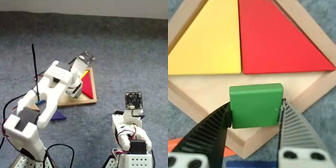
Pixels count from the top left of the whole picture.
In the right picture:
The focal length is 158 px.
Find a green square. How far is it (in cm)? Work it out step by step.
Pixel: (256, 104)
Edge pixels: (230, 107), (280, 104)
Size in the image = √((280 − 230)² + (107 − 104)²) = 50 px
Physical size ≈ 3.7 cm
Distance = focal length × physical size ÷ size in the image = 158 × 3.7 ÷ 50 = 11.7 cm
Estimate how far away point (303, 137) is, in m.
0.086
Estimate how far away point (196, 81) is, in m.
0.133
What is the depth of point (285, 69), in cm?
11.7
